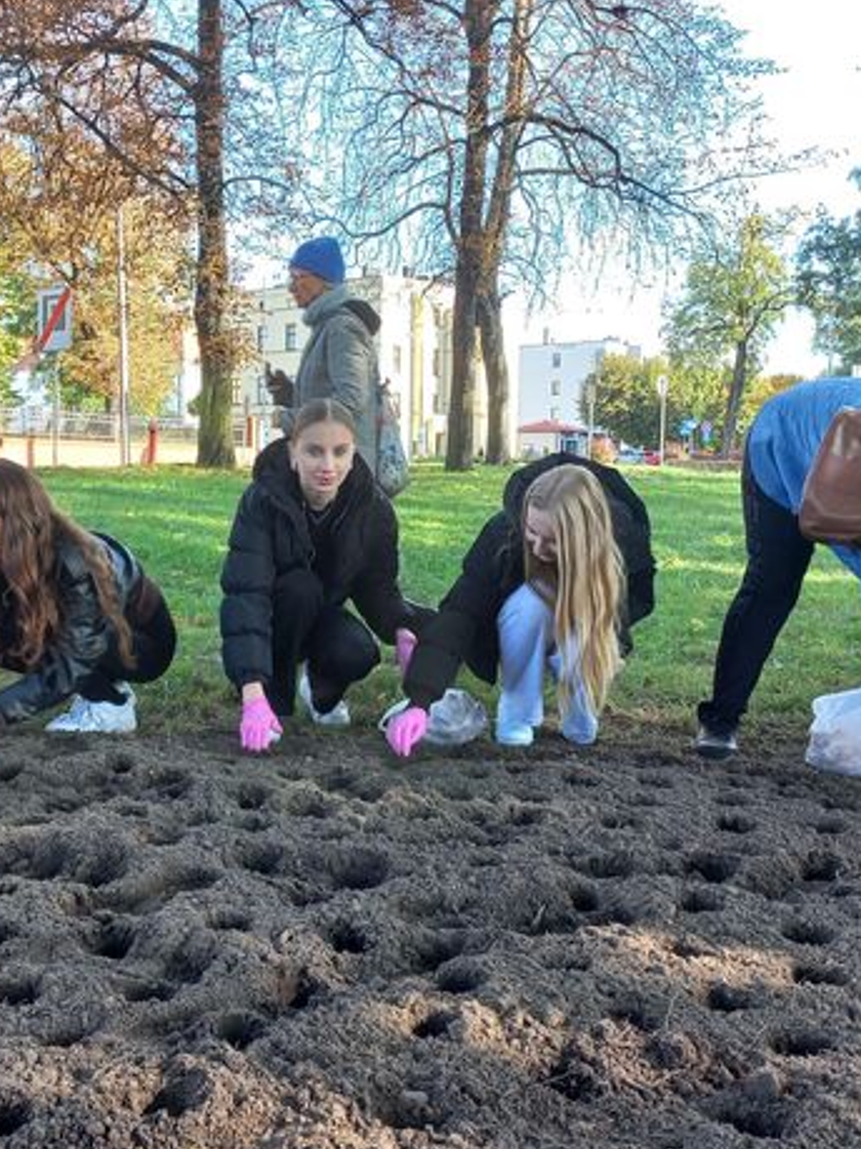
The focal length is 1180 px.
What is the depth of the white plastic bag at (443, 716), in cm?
402.0
